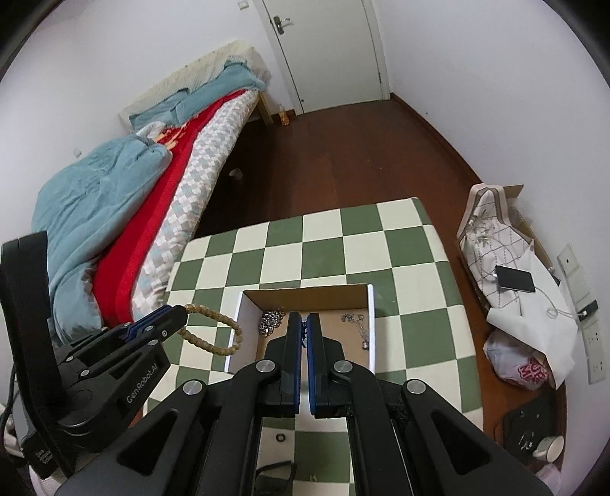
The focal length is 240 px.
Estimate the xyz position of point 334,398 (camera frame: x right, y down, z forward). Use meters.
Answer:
(0.010, 0.047, 0.069)

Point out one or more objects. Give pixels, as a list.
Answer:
- small dark ring [280, 437]
- phone [515, 280]
- box [369, 305]
- thin necklace [358, 326]
- silver chain bracelet [271, 321]

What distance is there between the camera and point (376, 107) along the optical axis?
172.1cm

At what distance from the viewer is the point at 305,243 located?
440mm

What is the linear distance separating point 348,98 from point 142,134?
185.4 centimetres

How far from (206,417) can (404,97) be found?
2.18 meters

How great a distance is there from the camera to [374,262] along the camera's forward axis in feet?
1.24

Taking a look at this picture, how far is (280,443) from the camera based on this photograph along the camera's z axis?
0.826 feet

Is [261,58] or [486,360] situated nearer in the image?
[486,360]

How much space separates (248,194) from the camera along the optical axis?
137.3 centimetres

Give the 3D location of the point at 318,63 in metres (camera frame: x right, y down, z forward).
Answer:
(0.121, -1.695, 1.520)

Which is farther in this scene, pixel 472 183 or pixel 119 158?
pixel 472 183

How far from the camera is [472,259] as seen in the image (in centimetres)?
58.9

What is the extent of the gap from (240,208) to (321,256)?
1.02 m

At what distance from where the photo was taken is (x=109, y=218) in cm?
56.7

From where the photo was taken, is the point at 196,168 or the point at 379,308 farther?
the point at 196,168

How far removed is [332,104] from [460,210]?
5.372 feet

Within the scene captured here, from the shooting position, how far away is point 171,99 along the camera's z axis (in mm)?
1531
